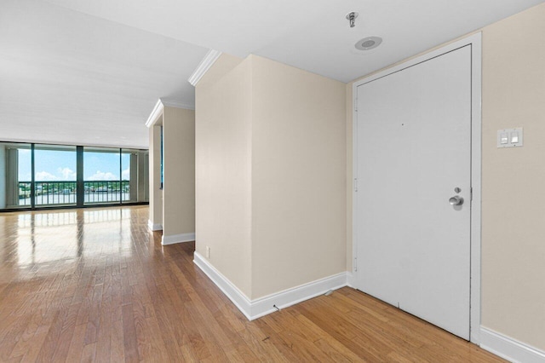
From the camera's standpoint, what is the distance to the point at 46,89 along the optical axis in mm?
3869

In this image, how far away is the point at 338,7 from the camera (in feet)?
5.10

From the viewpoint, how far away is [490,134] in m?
1.71

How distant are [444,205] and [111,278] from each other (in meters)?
3.55

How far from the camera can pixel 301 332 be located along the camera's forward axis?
1914 mm

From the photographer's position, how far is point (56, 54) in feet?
9.03

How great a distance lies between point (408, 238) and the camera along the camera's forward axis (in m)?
2.19

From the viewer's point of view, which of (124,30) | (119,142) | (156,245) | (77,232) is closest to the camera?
(124,30)

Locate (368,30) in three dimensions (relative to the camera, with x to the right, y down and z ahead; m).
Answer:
(0.69, -1.10, 1.79)

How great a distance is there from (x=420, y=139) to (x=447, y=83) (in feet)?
1.49

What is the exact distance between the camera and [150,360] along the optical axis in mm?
1617

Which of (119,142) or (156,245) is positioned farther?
(119,142)

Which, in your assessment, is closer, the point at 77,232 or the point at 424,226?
the point at 424,226

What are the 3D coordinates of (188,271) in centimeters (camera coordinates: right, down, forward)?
(-108, 115, 317)

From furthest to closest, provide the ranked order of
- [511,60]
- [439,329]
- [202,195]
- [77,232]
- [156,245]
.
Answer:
[77,232], [156,245], [202,195], [439,329], [511,60]

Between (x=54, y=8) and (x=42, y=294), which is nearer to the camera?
(x=54, y=8)

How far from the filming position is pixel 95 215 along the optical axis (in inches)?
313

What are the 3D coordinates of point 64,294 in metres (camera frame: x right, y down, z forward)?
(-2.12, 1.15, 2.52)

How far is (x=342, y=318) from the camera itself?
2.11 metres

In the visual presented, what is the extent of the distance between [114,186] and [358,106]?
11.1 m

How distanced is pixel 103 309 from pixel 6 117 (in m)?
6.18

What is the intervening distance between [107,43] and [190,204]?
115 inches

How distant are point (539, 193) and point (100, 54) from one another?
13.2 feet
